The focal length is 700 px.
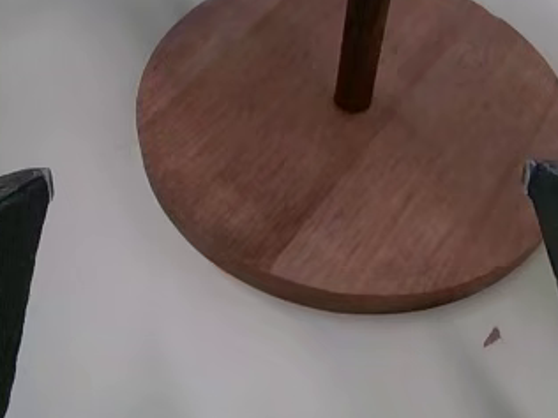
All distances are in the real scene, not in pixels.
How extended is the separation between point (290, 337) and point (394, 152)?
0.208ft

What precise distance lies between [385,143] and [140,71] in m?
0.09

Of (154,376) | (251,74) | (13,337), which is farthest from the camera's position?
(251,74)

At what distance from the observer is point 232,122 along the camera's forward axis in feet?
0.70

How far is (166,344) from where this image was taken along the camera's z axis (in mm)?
186

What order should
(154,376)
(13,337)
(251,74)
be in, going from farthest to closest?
1. (251,74)
2. (154,376)
3. (13,337)

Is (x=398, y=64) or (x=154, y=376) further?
(x=398, y=64)

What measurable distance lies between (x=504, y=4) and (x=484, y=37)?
0.04 m

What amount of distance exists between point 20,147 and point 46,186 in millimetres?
136

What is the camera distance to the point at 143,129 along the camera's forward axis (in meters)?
0.21

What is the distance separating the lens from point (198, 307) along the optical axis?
193 millimetres

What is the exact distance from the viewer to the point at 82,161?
0.22 m

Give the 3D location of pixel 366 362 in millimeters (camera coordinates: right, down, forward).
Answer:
(22, 39, 187)

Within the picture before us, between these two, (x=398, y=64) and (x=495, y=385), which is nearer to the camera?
(x=495, y=385)

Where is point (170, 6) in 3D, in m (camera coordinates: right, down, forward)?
(-0.042, -0.078, 0.260)

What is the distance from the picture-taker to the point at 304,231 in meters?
0.19

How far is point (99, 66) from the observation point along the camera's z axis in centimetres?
24.1

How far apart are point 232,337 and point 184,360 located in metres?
0.01

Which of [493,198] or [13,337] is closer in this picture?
[13,337]

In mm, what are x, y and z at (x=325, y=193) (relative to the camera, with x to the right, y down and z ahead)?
(13, -5, 201)

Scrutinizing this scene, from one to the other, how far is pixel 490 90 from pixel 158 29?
0.391ft

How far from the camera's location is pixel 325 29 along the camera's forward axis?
0.24 m

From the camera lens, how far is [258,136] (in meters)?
0.21
